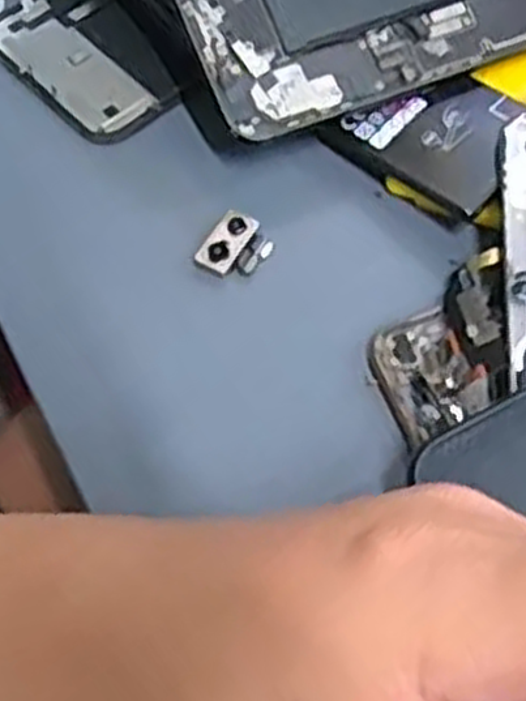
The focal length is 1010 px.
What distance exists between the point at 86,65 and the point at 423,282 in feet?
0.437

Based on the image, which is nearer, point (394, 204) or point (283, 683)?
point (283, 683)

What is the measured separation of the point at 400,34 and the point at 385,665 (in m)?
0.208

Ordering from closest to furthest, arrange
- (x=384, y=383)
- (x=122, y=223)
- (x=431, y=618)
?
(x=431, y=618), (x=384, y=383), (x=122, y=223)

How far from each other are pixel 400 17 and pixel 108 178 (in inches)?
4.01

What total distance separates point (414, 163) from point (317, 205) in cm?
3.1

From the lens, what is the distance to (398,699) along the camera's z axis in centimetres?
15.5

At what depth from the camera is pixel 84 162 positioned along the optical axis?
311 millimetres

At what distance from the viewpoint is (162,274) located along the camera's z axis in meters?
0.290

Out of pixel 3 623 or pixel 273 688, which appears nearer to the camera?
pixel 273 688

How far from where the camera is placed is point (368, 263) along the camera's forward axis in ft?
0.958

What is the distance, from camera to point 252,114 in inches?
11.45

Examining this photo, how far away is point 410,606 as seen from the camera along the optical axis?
0.507ft

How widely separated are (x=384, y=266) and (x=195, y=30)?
8.9 centimetres

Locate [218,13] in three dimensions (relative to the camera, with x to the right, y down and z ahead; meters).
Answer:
(-0.013, -0.100, 0.294)

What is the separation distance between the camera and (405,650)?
153mm

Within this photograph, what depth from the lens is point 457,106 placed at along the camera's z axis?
0.990 feet

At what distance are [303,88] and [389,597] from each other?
18.0cm

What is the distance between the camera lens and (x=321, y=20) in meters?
0.298

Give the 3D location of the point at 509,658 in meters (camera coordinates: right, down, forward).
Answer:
(0.036, 0.044, 0.149)

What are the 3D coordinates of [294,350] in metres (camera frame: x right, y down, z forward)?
(0.009, 0.000, 0.277)

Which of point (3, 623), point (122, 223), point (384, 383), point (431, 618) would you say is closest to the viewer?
point (431, 618)

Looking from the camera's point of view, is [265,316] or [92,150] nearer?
[265,316]
